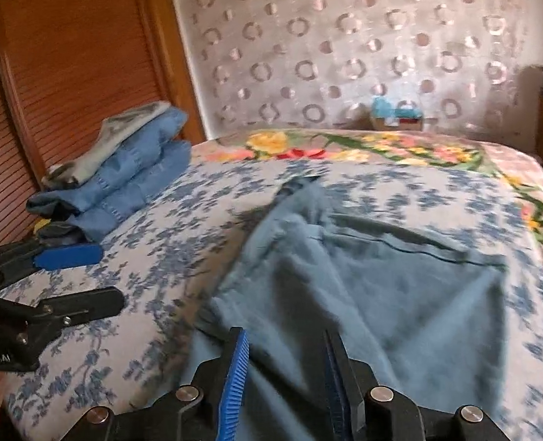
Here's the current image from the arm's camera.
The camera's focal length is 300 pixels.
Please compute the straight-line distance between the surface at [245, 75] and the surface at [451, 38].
In the real scene, the surface at [245, 75] and the surface at [451, 38] are separated by 1.47 m, point to point.
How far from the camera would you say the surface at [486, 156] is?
The camera sees the surface at [486, 156] at a depth of 1.00 m.
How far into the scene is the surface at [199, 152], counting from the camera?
The camera depth at the surface at [199, 152] is 1.28 m.
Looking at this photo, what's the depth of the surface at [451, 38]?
From the viewpoint of this photo, the surface at [451, 38] is 1.53 m away.
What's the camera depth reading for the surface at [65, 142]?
The camera's distance to the surface at [65, 142] comes out to 0.83 m.
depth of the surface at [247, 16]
From where the picture was taken, the surface at [247, 16] is about 1.90 m away.
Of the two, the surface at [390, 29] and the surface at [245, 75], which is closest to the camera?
For the surface at [390, 29] versus the surface at [245, 75], closer to the camera is the surface at [390, 29].
